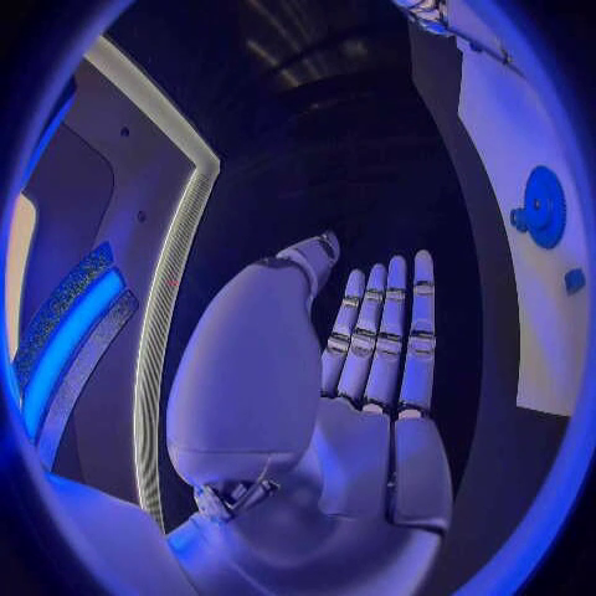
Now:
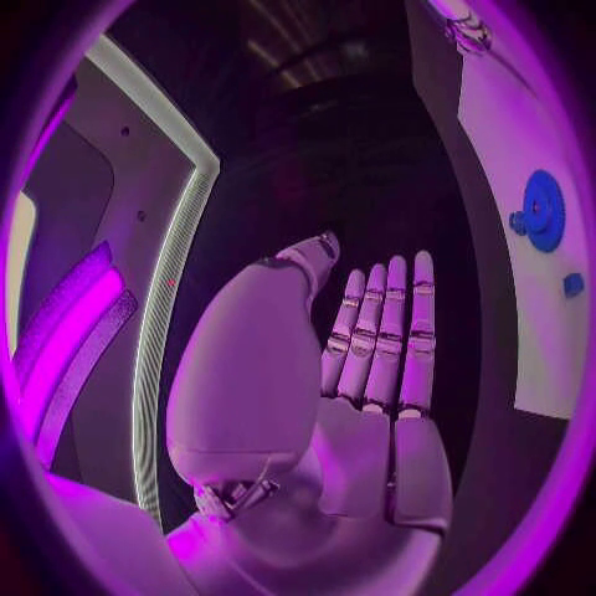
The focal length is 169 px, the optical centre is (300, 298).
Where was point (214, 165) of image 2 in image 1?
[214, 165]
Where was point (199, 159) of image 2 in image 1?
[199, 159]
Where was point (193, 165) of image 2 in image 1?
[193, 165]
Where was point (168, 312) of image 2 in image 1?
[169, 311]
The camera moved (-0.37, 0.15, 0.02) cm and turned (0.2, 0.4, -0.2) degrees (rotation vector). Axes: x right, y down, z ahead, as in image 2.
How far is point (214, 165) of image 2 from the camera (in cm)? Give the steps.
Same point in image 1: (214, 165)
Lens distortion: too large to triangulate
Depth by eye ≈ 143.9 cm
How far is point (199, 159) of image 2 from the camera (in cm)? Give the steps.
Same point in image 1: (199, 159)
Lens distortion: too large to triangulate
Depth by eye ≈ 132.7 cm
